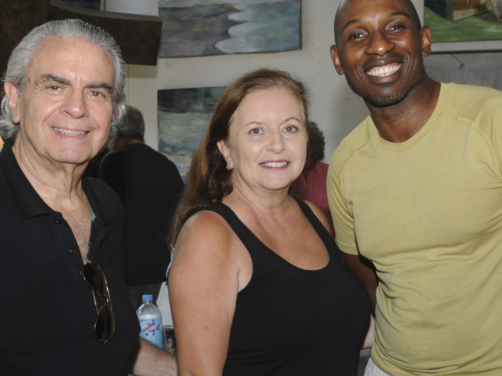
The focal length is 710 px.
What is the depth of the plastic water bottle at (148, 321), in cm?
285.0
